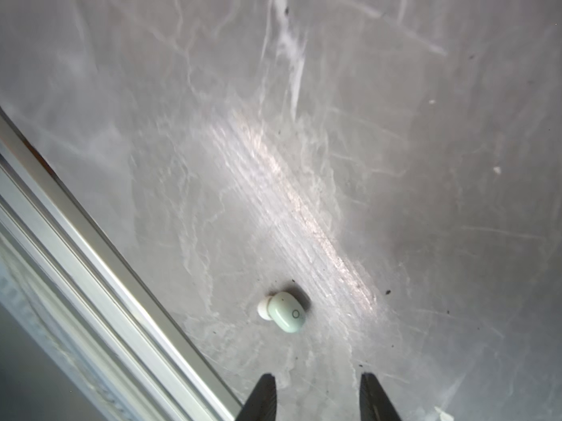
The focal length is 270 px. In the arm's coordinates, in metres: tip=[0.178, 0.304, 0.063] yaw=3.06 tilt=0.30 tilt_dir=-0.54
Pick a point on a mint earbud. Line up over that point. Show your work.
Mint earbud: at (286, 313)
Where the gripper would land: (342, 298)
Gap right in the picture ≈ -0.028 m
Gap up in the picture ≈ -0.004 m
Picture right, in the arm's axes = (cos(yaw), sin(yaw)) = (cos(3.06), sin(3.06)) = (-0.997, 0.082)
Picture up, in the arm's axes = (-sin(yaw), cos(yaw)) = (-0.082, -0.997)
Move = gap right × picture right + gap up × picture up = -0.028 × (-0.997, 0.082) + (-0.004) × (-0.082, -0.997) = (0.028, 0.002) m
Target = tip + move = (0.178, 0.304) + (0.028, 0.002) = (0.206, 0.306) m
Length of the move = √(0.028² + 0.002²) = 0.028 m
Already lined up (within 0.02 m)? 0.028 ≥ 0.02, so no
